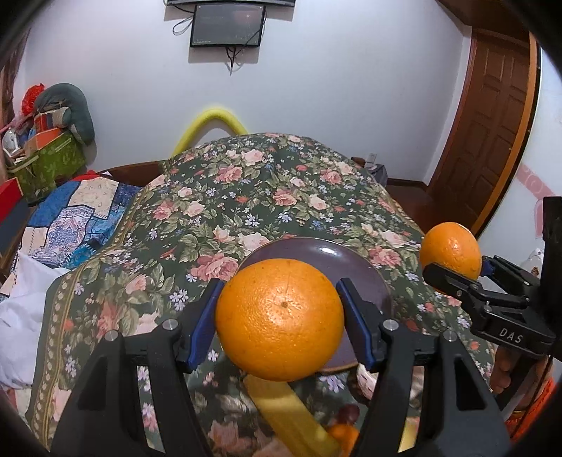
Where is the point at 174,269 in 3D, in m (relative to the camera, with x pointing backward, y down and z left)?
(-0.238, 0.052, 0.132)

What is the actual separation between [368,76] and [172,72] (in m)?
1.30

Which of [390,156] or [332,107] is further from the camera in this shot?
[390,156]

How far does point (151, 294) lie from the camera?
0.662 ft

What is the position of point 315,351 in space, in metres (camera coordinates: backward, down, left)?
(-0.080, 0.052, -0.014)

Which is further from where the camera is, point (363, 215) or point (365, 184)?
point (365, 184)

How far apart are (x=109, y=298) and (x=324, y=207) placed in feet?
1.32

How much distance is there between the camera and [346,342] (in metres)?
0.20

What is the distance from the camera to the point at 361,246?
33.7cm

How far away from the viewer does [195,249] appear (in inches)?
10.90

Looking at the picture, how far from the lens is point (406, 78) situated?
119.9 cm

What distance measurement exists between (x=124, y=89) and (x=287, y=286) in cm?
150.5

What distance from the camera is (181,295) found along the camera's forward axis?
0.22 meters

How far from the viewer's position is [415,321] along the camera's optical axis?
0.23 meters

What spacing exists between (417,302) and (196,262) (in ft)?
1.03

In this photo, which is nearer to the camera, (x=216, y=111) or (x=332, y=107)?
(x=216, y=111)

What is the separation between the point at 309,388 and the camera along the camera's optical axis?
6.51 inches

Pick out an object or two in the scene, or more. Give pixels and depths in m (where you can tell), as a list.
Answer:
- blue patchwork quilt (77,218)
- wooden door (492,134)
- cushion (80,111)
- purple plate (337,257): 0.300 m
- floral bedspread (246,197): 0.408 m
- banana (288,415)
